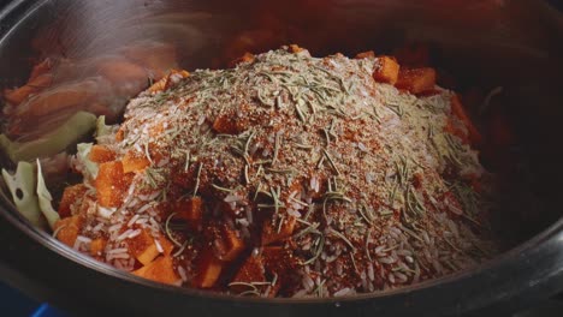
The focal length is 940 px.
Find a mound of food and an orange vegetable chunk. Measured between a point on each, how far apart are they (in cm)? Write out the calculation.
Mound of food: pixel (285, 179), depth ≈ 40.1 cm
Orange vegetable chunk: pixel (159, 270), depth ≈ 40.1 cm
Gap in the image plane ≈ 6.7 cm
Depth gap = 40.1 − 40.1 = 0.0 cm
Distance = √(gap in the image plane² + depth gap²) = √(6.7² + 0.0²) = 6.7 cm
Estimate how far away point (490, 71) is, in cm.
49.6
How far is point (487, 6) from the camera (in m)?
0.488
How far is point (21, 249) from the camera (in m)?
0.348
